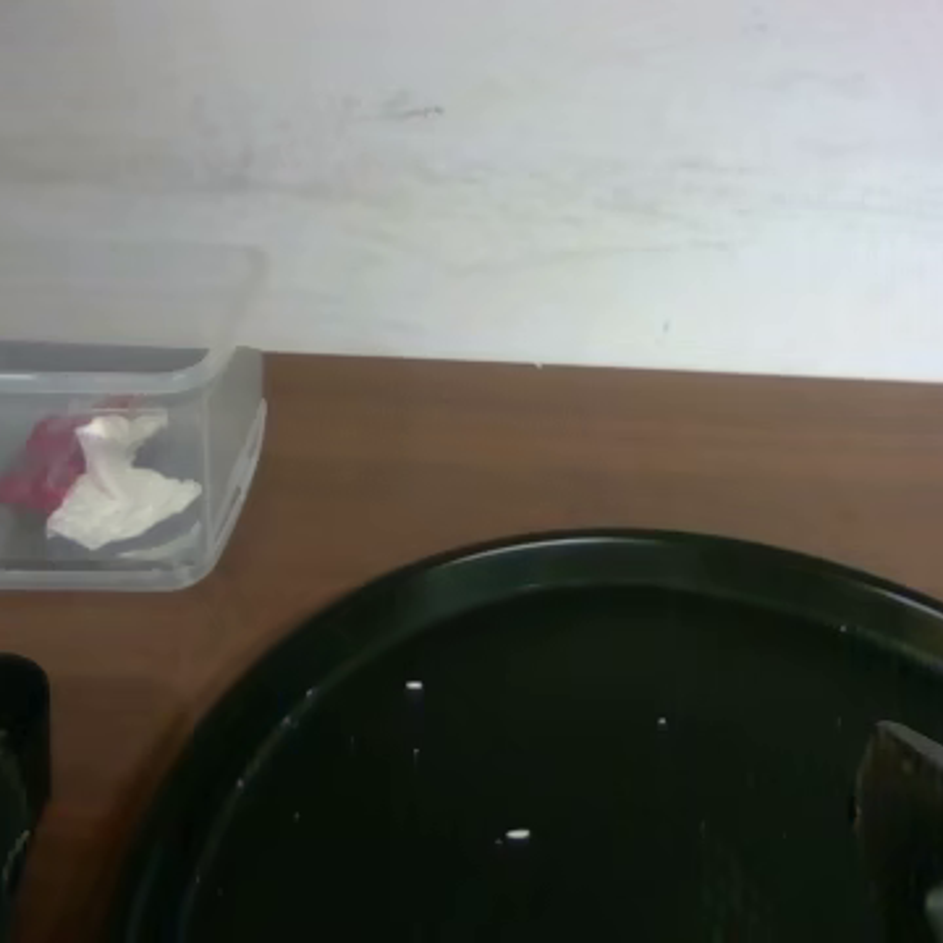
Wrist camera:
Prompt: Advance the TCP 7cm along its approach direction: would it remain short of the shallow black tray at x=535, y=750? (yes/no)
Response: yes

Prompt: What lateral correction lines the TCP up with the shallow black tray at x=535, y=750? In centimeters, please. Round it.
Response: 3cm right

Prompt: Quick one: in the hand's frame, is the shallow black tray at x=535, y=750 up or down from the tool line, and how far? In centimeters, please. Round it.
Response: 15cm down

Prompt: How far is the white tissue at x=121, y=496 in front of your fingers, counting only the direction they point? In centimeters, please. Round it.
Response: 27cm

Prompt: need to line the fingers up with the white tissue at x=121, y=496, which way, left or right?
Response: left

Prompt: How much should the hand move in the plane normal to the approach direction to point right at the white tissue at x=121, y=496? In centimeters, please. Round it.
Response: 15cm left / 10cm down

